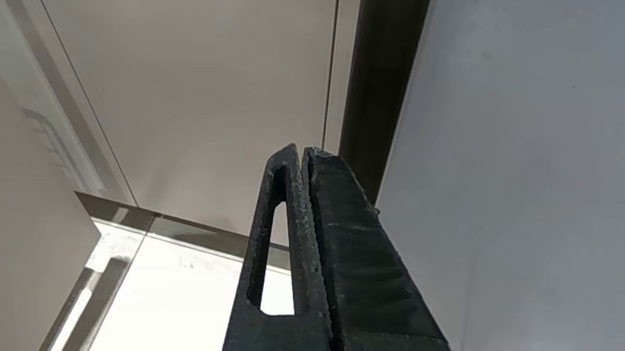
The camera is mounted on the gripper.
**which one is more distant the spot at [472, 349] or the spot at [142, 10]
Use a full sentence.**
Between the spot at [472, 349] and the spot at [142, 10], the greater distance from the camera belongs to the spot at [472, 349].

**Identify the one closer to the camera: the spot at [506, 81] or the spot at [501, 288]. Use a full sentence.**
Between the spot at [506, 81] and the spot at [501, 288], the one more in the foreground is the spot at [506, 81].

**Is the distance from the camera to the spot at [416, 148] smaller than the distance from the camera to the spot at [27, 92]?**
yes

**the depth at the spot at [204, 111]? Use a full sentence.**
Seen from the camera, the spot at [204, 111] lies at a depth of 22.3 inches.

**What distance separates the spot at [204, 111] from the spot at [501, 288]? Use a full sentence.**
The distance of the spot at [204, 111] from the spot at [501, 288] is about 15.0 inches.

